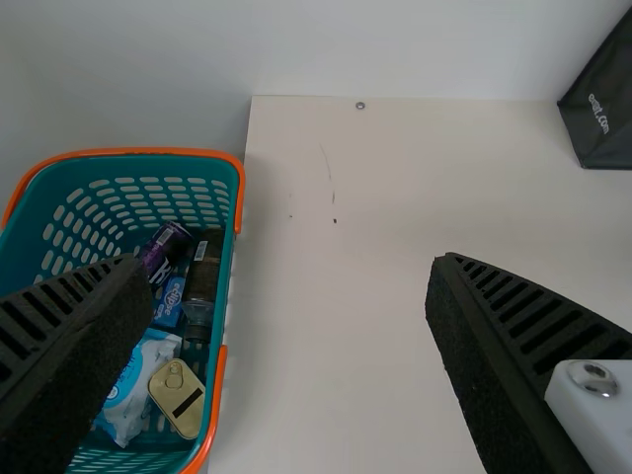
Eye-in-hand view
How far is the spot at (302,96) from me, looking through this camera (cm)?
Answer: 60.6
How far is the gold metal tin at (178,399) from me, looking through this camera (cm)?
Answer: 48.7
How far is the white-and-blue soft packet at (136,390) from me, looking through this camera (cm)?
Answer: 49.3
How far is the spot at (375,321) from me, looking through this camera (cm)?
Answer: 44.5
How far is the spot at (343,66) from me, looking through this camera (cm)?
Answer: 55.9
